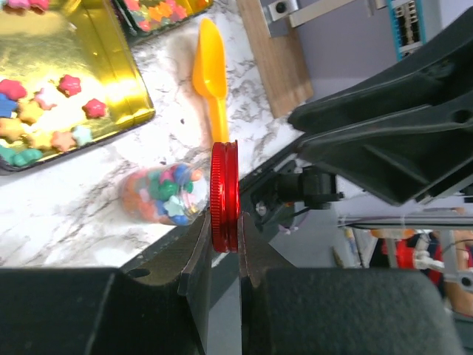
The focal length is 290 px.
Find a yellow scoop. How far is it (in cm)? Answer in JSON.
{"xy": [209, 75], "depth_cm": 45.6}
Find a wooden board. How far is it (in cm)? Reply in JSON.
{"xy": [278, 55], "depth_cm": 68.3}
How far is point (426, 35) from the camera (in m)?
0.428
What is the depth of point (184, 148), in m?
0.458
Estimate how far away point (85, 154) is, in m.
0.340
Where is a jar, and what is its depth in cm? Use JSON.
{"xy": [166, 194], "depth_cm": 31.3}
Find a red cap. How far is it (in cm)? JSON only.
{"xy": [224, 168], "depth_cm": 13.9}
